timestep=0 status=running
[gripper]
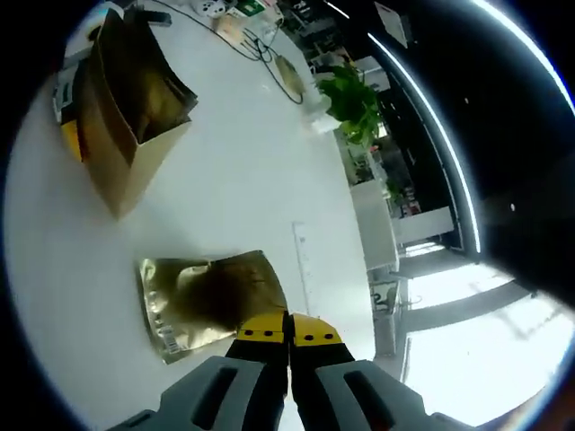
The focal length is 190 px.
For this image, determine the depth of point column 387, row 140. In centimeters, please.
479.9
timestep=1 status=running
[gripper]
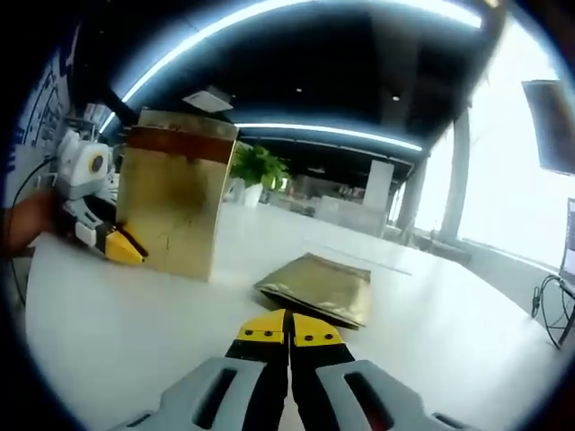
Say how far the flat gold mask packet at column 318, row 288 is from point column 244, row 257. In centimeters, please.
13.8
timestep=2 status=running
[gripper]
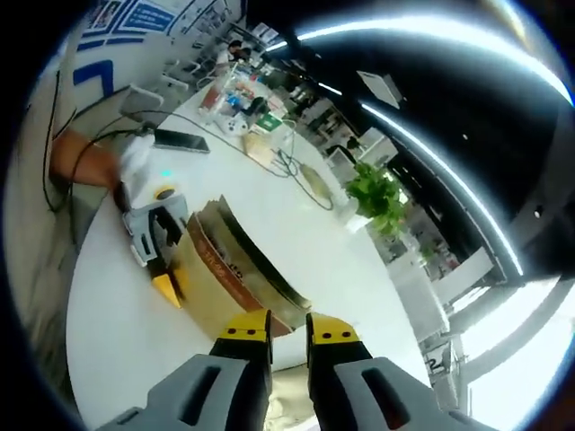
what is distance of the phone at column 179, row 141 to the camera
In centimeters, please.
38.5
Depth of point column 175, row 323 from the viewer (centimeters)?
18.1
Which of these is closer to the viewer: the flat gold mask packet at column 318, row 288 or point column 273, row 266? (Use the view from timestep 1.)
flat gold mask packet at column 318, row 288
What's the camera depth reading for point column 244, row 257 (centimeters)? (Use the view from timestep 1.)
28.8
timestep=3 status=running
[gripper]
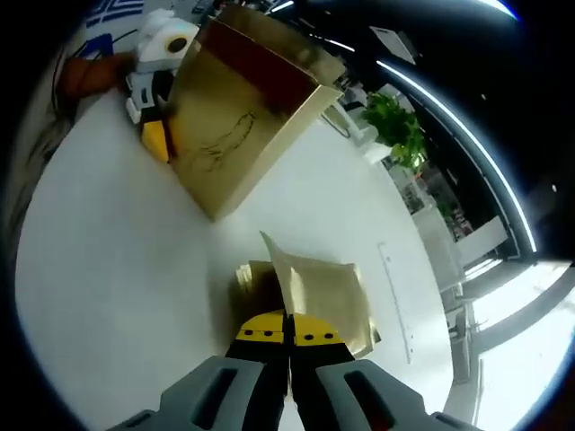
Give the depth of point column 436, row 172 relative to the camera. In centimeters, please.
451.8
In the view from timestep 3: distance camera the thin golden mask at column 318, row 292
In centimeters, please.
16.5
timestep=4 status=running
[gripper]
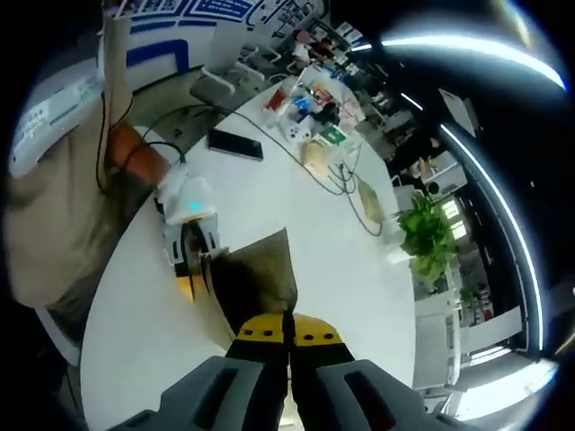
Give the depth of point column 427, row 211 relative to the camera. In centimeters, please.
62.9
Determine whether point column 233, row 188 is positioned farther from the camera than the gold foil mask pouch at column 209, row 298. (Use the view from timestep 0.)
Yes
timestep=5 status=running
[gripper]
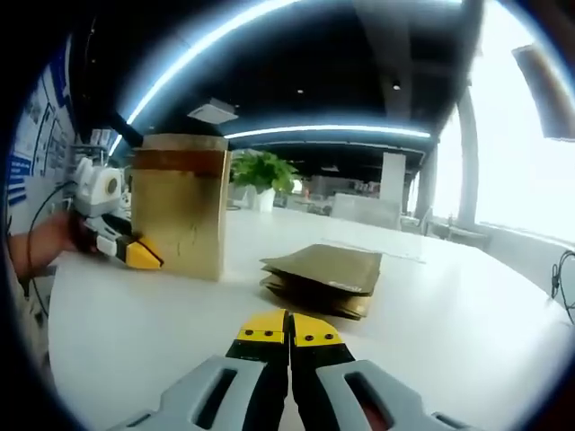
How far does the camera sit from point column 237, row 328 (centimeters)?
13.6
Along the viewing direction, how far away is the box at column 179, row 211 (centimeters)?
18.6
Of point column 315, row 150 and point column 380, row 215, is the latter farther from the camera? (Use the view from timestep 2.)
No
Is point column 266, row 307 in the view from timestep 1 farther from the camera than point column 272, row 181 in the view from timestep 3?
No
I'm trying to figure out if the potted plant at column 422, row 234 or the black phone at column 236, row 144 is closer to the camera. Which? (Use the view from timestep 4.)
black phone
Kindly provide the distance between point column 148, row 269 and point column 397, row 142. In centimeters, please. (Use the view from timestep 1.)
452.0
